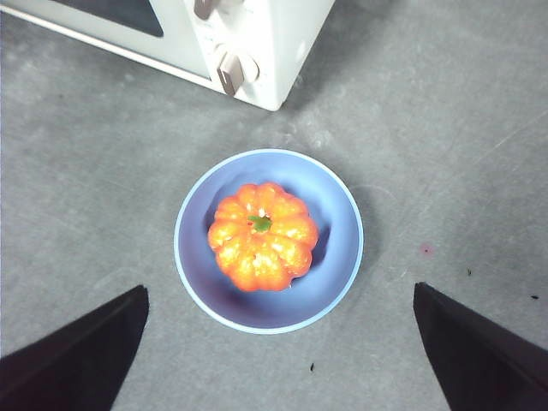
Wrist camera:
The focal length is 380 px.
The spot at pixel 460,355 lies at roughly 0.096 m from the camera.
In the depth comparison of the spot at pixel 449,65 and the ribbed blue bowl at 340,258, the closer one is the ribbed blue bowl at 340,258.
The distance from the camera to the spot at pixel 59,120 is 0.375 m.
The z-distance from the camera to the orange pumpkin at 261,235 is 0.273 m.
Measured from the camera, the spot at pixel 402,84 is 0.374 m away.
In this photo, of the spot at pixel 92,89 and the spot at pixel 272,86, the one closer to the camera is the spot at pixel 272,86.
